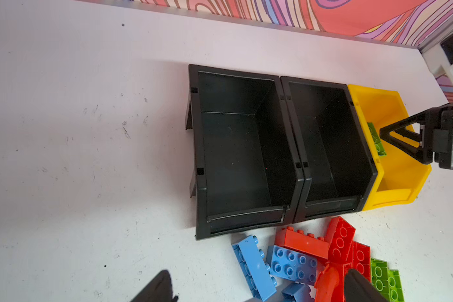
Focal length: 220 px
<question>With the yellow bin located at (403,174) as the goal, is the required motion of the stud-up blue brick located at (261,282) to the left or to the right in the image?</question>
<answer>right</answer>
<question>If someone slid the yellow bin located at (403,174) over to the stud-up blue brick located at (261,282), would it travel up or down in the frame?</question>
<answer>down</answer>
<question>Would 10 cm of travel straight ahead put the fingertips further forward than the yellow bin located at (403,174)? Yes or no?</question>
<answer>no</answer>
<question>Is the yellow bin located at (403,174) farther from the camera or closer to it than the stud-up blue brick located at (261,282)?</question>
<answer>farther</answer>
